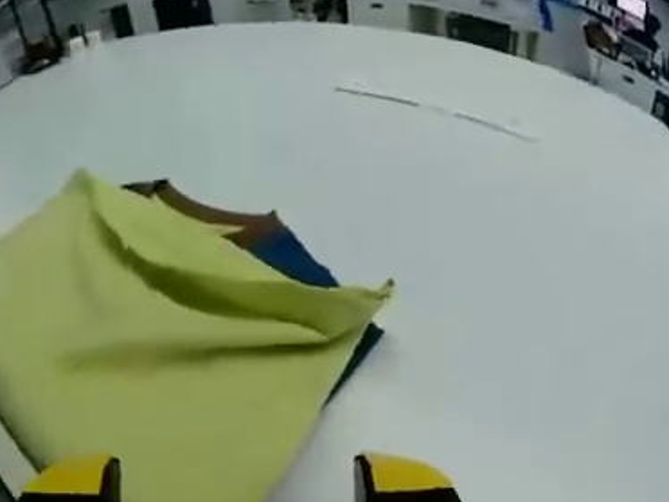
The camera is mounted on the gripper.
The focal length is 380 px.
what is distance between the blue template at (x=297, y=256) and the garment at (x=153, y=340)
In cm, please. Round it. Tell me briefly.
Around 11 cm, point to point.
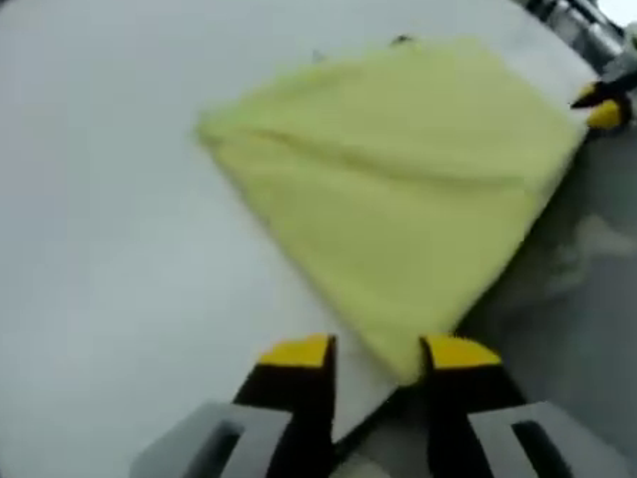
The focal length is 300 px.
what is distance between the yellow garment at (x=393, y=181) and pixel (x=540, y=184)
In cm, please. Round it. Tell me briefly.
Around 15 cm, point to point.
